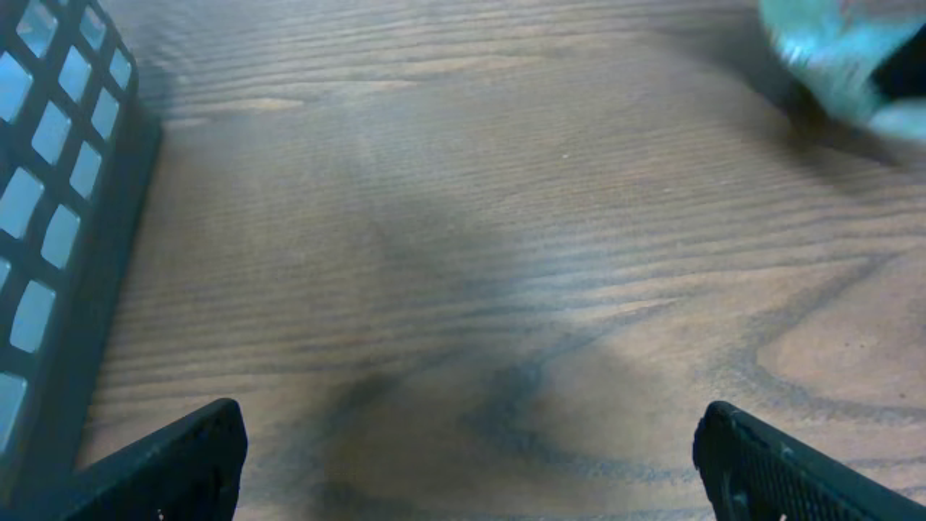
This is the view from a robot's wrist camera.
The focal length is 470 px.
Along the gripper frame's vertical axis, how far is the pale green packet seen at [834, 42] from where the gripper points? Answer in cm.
Up 6.8 centimetres
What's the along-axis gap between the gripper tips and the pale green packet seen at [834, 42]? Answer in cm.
Approx. 17.9 centimetres
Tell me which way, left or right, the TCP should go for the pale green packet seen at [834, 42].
Right
